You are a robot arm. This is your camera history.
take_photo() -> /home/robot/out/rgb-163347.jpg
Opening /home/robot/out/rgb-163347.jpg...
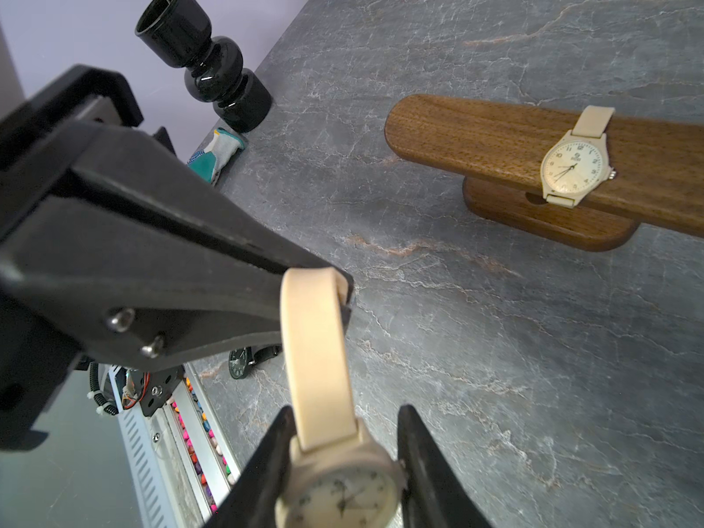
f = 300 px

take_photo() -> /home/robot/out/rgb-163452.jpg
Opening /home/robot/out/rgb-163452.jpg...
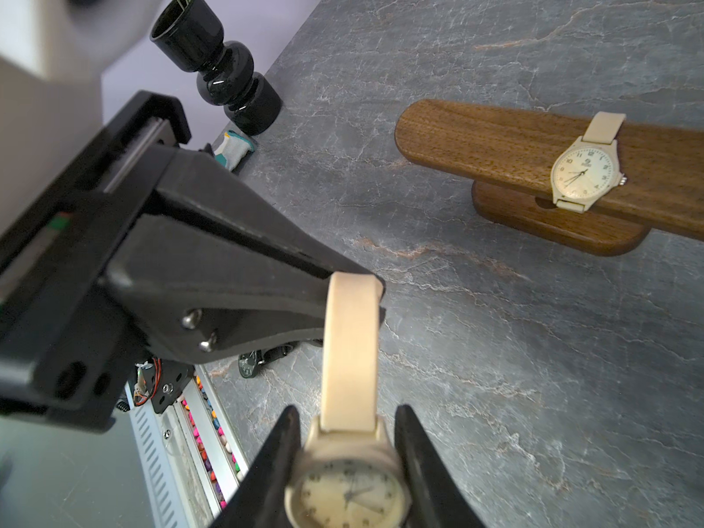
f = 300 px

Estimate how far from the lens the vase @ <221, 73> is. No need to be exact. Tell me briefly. It's 43 cm away.
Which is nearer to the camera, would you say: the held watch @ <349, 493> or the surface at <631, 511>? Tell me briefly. The held watch @ <349, 493>.
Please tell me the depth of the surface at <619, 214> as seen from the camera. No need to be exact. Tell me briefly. The camera is 18 cm from the surface at <619, 214>.
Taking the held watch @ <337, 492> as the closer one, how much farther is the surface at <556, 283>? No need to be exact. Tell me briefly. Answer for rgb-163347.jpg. 17 cm behind.
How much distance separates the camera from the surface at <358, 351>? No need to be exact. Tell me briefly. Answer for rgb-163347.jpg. 29 cm from the camera.
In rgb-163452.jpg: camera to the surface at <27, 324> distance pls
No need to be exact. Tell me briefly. The camera is 6 cm from the surface at <27, 324>.
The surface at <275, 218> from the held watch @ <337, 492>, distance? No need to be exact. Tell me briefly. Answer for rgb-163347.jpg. 36 cm or so.
